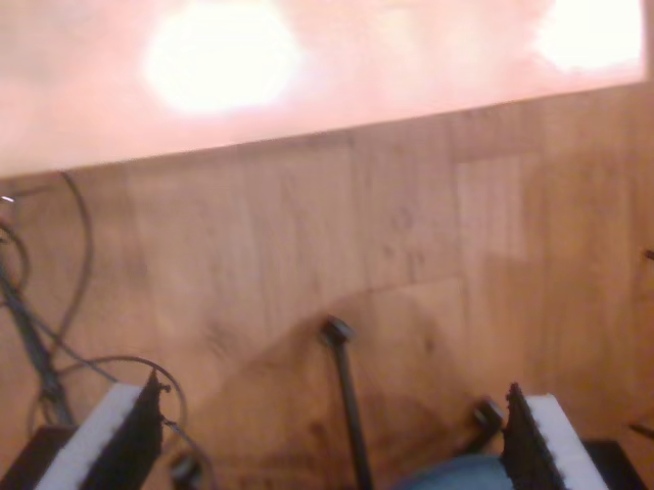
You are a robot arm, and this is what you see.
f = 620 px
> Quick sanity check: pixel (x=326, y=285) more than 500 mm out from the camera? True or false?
False
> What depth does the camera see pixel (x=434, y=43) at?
Around 299 mm
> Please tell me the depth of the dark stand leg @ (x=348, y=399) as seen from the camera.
Around 334 mm
